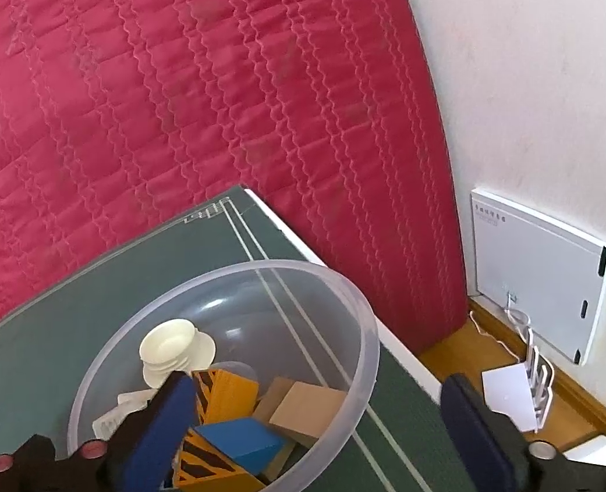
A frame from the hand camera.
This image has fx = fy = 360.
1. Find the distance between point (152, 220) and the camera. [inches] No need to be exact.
~25 inches
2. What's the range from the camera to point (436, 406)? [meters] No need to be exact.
~0.17 meters
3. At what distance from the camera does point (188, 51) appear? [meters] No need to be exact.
~0.57 meters
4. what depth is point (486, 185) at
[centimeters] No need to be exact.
~77 centimeters
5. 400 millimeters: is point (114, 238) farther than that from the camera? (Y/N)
Y
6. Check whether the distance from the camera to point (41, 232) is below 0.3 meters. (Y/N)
N
